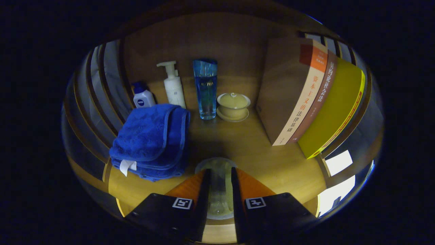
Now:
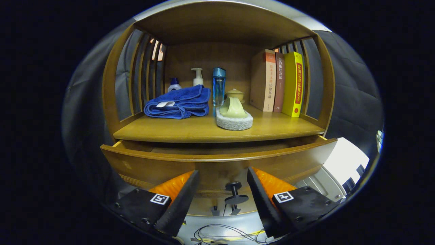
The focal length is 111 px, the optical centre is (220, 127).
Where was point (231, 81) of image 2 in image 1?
[228, 77]
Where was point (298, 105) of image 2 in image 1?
[323, 148]
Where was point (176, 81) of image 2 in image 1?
[142, 87]
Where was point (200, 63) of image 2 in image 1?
[173, 52]
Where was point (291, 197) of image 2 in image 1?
on the gripper
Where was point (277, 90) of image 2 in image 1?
[305, 118]
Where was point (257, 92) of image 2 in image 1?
[271, 106]
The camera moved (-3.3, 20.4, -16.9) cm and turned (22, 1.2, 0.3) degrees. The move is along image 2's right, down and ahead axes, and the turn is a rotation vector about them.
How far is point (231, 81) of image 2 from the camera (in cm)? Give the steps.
In image 1: (228, 77)
Lens distortion: too large to triangulate
Estimated depth ≈ 48.5 cm
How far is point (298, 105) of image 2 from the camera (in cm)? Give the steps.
In image 1: (323, 148)
Lens distortion: too large to triangulate
Estimated depth ≈ 31.0 cm
